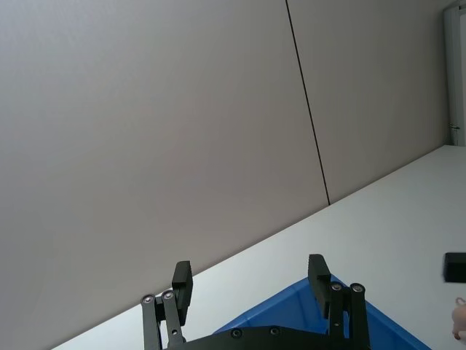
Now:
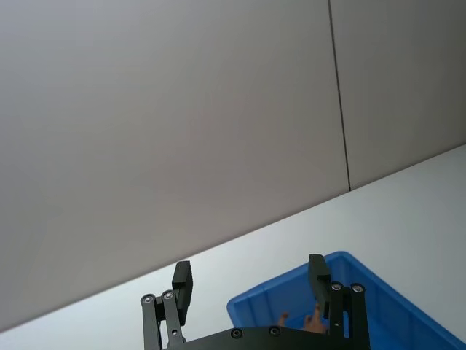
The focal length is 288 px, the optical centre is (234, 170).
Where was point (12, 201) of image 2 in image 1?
out of view
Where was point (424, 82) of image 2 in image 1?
[389, 93]
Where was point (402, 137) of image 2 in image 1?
[374, 147]
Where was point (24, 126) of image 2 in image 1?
out of view
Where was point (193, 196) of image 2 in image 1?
[171, 224]
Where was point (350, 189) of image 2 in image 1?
[329, 202]
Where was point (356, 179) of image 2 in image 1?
[334, 191]
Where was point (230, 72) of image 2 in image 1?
[200, 97]
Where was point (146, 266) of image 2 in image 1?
[127, 301]
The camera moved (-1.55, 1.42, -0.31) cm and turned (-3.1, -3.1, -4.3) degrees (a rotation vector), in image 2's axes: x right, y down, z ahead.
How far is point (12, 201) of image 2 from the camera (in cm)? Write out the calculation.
Match in image 1: out of view, so can't triangulate
Estimated depth ≈ 44.4 cm
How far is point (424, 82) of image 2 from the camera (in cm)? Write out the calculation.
Match in image 1: (389, 93)
Lens distortion: small
Corrected for the turn = (389, 93) rotated by (3.1, 3.1, 4.3) degrees = (419, 86)
Parallax in x = 419 − 424 = -5 px, too small to triangulate
Estimated depth ≈ 67.1 cm
